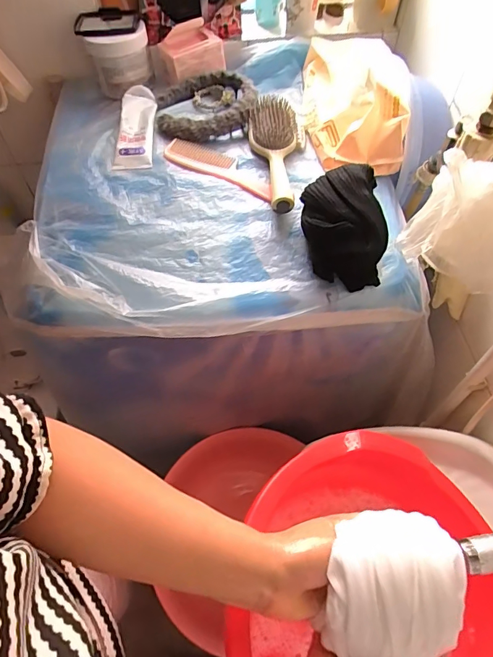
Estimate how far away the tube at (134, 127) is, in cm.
63.9
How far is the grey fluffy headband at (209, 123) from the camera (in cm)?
65.7
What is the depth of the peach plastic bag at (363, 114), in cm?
63.7
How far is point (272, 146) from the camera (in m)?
0.583
